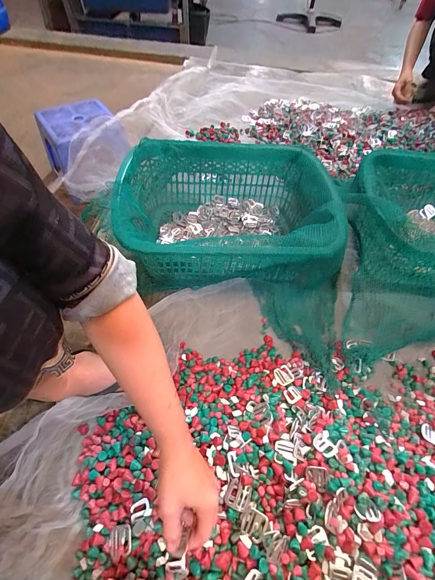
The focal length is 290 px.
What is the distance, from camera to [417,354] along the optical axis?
59.3 cm

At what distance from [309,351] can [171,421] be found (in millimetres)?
329

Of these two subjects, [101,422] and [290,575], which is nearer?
[290,575]

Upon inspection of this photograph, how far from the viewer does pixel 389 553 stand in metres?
0.367

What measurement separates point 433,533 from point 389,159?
2.511ft

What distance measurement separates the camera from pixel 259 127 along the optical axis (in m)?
1.091

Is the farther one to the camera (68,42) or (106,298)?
(68,42)

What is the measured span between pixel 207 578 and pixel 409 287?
66.2 centimetres

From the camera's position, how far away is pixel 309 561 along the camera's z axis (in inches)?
14.47

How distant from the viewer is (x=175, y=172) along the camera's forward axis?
28.89 inches

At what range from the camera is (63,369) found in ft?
1.036

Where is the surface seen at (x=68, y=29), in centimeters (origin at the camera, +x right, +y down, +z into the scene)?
(-105.9, -184.5, 203.1)

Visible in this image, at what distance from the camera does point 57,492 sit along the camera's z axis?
420 millimetres

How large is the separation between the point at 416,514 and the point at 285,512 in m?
0.188

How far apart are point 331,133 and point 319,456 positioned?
97.8 cm

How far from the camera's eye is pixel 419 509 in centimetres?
40.4

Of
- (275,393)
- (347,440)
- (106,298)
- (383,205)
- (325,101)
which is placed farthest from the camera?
(325,101)

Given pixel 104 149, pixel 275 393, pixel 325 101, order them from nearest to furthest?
pixel 275 393 < pixel 104 149 < pixel 325 101

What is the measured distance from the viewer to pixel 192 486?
1.081 ft

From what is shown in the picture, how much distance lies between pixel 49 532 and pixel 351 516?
1.356 ft

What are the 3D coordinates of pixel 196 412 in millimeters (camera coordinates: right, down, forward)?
(-35, 205, 481)

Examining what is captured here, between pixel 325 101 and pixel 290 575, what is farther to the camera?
pixel 325 101

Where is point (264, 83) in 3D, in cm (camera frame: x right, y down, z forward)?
(22.6, -98.5, 136.5)
